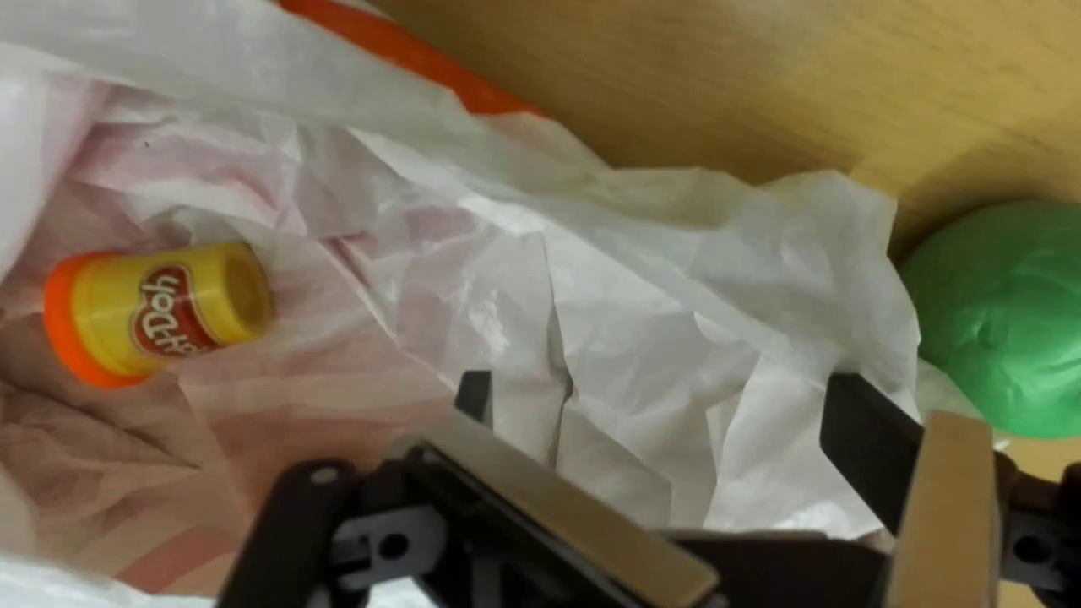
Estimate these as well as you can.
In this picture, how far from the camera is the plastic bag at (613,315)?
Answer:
24.6 centimeters.
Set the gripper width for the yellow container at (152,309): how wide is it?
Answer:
4.0 centimeters.
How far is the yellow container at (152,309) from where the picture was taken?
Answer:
21.2 centimeters.
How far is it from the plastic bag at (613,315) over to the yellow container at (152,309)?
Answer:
16.5 centimeters.
